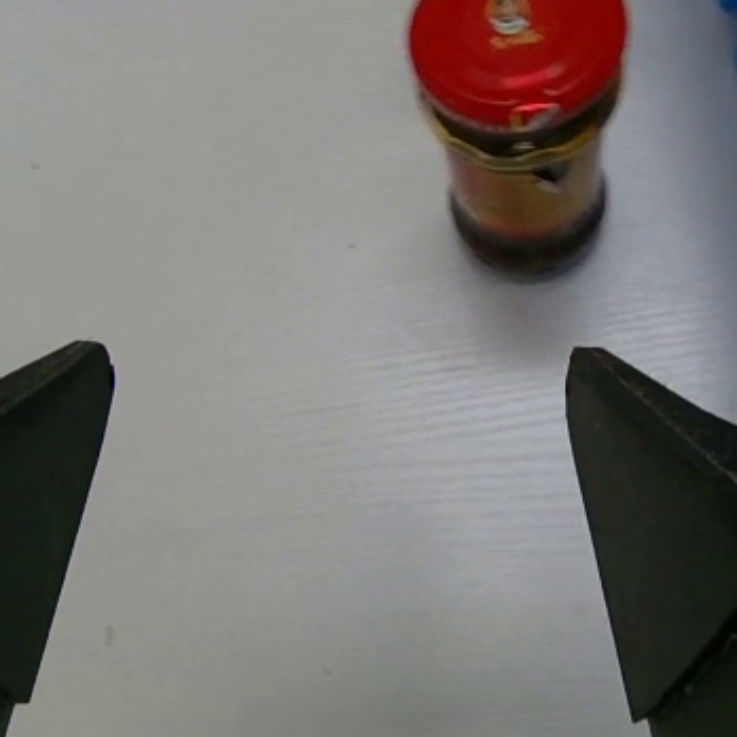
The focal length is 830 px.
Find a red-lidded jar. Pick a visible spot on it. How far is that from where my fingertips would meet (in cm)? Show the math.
Where the fingertips would meet: at (333, 364), depth ≈ 14.9 cm
Red-lidded jar: at (517, 34), depth ≈ 24.5 cm
Ahead = object depth - fingertip depth = 24.5 - 14.9 = 9.6 cm
Right of the fingertips ≈ 5.1 cm
Down from the fingertips ≈ -8.6 cm
Straight-line distance = √(ahead² + right² + down²) = √(9.6² + 5.1² + (-8.6)²) = 13.9 cm
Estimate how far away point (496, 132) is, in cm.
24.3
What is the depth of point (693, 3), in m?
0.393
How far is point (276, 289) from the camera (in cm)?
38.3
